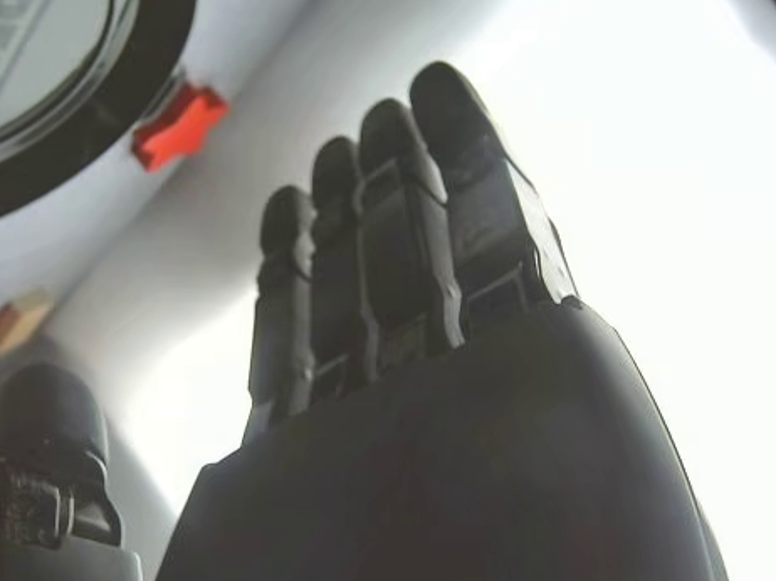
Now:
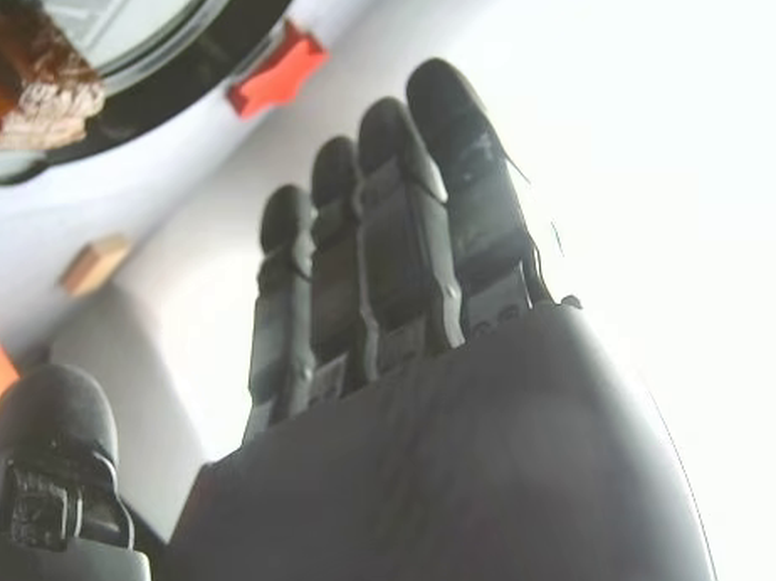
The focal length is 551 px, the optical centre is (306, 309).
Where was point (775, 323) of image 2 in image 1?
[670, 327]
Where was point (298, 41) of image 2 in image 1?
[195, 96]
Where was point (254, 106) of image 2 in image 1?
[161, 159]
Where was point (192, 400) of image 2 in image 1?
[133, 449]
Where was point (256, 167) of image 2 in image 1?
[174, 215]
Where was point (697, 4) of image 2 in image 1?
[563, 42]
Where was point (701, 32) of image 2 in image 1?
[569, 67]
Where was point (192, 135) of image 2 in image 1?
[103, 189]
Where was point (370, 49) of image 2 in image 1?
[272, 98]
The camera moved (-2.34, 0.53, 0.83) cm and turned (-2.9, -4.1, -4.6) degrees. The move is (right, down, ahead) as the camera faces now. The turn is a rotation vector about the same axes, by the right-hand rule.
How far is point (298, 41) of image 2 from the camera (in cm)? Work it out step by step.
Match in image 1: (195, 96)
Lens distortion: small
With the camera's turn undone = (195, 96) rotated by (2.9, 4.1, 4.6) degrees = (252, 59)
Shift in x = 252 - 298 = -46 px
Pixels from centre = 252 - 306 = -54 px
Depth = (focal length * move right - pixels from centre * move ahead) / shift = (551 * (-2.34) - (-54) * 0.83) / (-46) = (-1289.34 - (-44.82)) / (-46) = -1244.52 / (-46) = 27.1 cm
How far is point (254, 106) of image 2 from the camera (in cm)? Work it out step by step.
Match in image 1: (161, 159)
Lens distortion: small
With the camera's turn undone = (161, 159) rotated by (2.9, 4.1, 4.6) degrees = (214, 122)
Shift in x = 214 - 254 = -40 px
Pixels from centre = 214 - 306 = -92 px
Depth = (focal length * move right - pixels from centre * move ahead) / shift = (551 * (-2.34) - (-92) * 0.83) / (-40) = (-1289.34 - (-76.36)) / (-40) = -1212.98 / (-40) = 30.3 cm
